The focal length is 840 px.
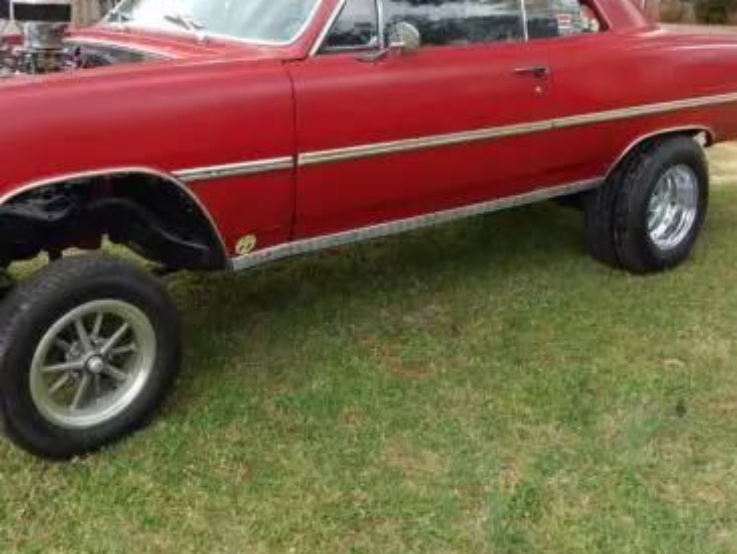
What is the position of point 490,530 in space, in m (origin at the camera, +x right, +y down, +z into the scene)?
(0.38, 0.80, 2.82)

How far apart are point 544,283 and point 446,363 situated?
47.4 inches

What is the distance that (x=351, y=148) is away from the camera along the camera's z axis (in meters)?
3.43

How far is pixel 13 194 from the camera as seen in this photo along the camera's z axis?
260 centimetres

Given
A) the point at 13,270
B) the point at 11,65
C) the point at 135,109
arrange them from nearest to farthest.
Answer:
1. the point at 135,109
2. the point at 11,65
3. the point at 13,270

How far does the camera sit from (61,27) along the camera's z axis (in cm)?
339

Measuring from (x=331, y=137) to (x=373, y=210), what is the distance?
19.0 inches

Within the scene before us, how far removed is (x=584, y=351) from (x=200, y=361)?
1754 millimetres

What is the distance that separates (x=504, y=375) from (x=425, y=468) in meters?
0.80

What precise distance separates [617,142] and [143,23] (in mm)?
2562

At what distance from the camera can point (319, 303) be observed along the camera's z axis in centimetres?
438

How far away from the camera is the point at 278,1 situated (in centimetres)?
354

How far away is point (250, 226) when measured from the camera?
3.28m

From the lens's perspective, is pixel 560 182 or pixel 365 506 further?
pixel 560 182

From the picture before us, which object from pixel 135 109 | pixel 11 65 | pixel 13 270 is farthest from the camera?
pixel 13 270

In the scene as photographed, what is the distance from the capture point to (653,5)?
916 inches

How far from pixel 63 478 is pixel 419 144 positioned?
1.97 metres

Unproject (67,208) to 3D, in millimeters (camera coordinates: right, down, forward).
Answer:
(-1083, -243, 2932)

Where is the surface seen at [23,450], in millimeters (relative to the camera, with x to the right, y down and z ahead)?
(-1211, 608, 2914)

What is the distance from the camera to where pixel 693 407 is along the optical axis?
3.64 metres

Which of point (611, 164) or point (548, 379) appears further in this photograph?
point (611, 164)

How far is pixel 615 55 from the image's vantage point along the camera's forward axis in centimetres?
446
